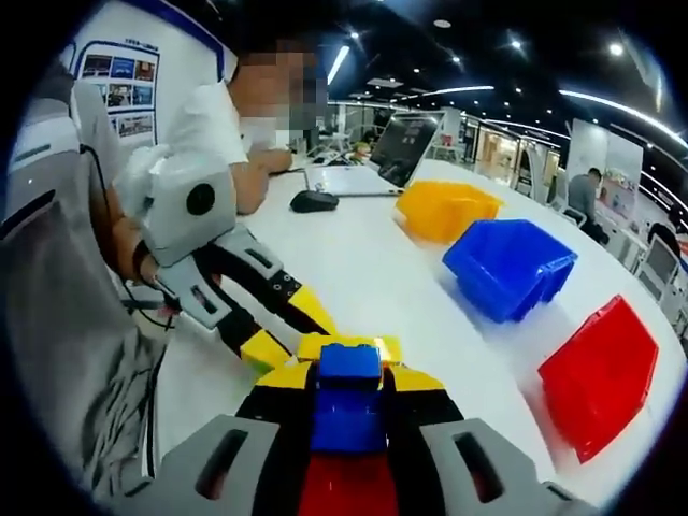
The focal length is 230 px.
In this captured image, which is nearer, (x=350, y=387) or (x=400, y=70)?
(x=350, y=387)

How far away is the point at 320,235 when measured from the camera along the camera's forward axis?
1.178 feet

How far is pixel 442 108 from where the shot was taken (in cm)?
467.9

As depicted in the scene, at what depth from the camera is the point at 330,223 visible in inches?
15.77

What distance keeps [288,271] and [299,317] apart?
0.130 metres

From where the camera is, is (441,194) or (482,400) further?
(441,194)

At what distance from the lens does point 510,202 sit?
65.1cm

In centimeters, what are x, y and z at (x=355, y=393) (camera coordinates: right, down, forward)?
(0.3, 6.8, 10.0)

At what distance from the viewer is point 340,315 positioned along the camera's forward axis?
0.219 metres

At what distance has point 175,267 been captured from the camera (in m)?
0.129

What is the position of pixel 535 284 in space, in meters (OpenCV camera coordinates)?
(0.177, 0.024, 0.160)

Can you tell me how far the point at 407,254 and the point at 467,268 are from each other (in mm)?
104

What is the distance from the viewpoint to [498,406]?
4.95 inches

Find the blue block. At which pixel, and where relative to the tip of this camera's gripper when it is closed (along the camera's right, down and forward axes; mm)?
[348,395], offset (-11, 13, -29)

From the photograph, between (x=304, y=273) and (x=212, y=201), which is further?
(x=304, y=273)

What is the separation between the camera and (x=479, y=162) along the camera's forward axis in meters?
4.663

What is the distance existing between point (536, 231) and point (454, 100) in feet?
20.271

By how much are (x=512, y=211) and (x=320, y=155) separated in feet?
2.858
